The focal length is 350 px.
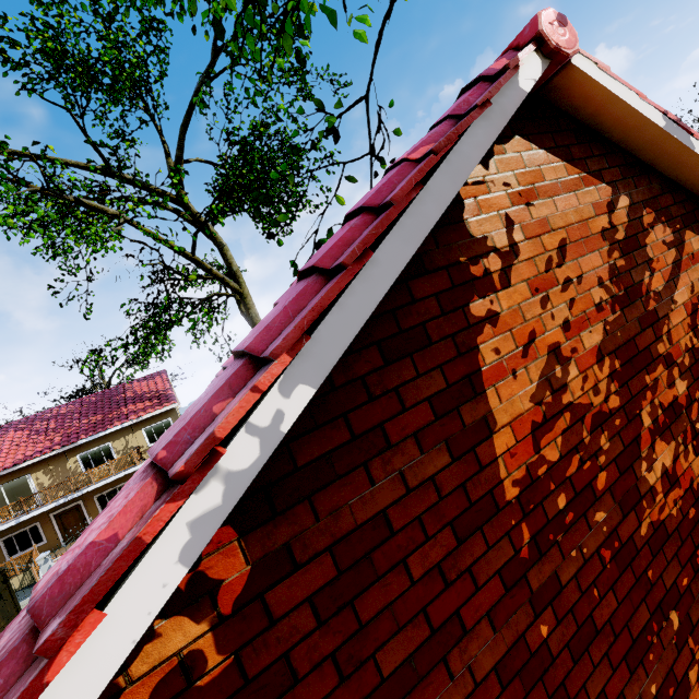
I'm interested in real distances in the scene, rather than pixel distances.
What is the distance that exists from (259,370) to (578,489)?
2176 millimetres

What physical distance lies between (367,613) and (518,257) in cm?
223

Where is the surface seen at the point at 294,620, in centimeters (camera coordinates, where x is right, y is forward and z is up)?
(-22, 142, -110)

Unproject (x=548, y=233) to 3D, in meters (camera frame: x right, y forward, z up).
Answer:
(1.44, 2.53, 0.84)

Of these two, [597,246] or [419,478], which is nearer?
[419,478]

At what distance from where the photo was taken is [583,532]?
219 cm

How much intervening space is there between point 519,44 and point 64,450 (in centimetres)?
3031

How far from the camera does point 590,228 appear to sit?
2.76m

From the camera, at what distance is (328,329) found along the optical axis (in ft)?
4.49

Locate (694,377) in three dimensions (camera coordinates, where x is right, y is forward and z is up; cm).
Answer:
(301, 305, -24)

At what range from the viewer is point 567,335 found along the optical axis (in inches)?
95.7

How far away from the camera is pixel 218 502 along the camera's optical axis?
1.11m

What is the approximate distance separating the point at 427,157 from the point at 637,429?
248cm

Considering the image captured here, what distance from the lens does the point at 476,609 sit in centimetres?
178

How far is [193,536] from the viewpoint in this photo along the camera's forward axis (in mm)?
1071

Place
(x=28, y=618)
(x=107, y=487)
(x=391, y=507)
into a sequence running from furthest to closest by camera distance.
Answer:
1. (x=107, y=487)
2. (x=391, y=507)
3. (x=28, y=618)

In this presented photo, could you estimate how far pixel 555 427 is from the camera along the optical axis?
223cm

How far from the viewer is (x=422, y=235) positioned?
1644mm

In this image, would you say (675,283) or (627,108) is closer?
(627,108)

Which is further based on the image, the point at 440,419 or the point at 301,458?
the point at 440,419

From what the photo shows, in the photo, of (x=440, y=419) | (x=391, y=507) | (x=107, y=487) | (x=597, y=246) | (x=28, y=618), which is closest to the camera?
(x=28, y=618)

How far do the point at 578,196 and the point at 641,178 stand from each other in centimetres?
109

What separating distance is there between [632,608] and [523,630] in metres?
0.99
